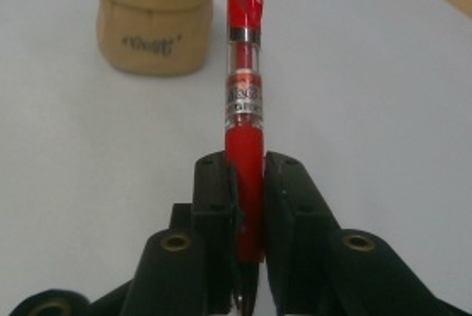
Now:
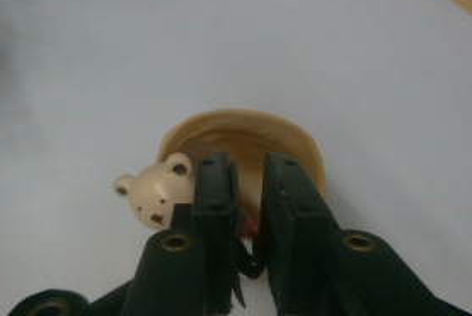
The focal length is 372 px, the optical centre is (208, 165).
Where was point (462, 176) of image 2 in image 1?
[330, 20]
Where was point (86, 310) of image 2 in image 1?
on the gripper
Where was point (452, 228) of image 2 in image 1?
[322, 48]
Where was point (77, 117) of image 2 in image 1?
out of view
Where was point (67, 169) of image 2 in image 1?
[14, 12]
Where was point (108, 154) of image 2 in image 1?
[51, 3]
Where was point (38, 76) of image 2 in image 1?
out of view
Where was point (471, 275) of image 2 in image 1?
[334, 74]
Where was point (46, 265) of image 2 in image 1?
out of view
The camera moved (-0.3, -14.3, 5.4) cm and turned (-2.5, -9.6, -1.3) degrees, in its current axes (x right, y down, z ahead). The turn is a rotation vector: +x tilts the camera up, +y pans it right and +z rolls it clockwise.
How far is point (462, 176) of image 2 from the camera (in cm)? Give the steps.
Same point in image 1: (330, 20)
Lens distortion: small
Corrected for the turn = (330, 20) rotated by (2.5, 9.6, 1.3) degrees = (411, -7)
Disparity in y = -7 - 176 = -183 px
Pixels from centre = -7 - 165 = -172 px
Depth = (focal length * move down - pixels from centre * move ahead) / disparity = (372 * (-14.3) - (-172) * 5.4) / (-183) = (-5319.6 - (-928.8)) / (-183) = -4390.8 / (-183) = 24.0 cm
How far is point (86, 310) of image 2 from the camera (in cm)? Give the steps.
Same point in image 1: it moves with the camera, so can't triangulate
Estimated depth: about 6.0 cm
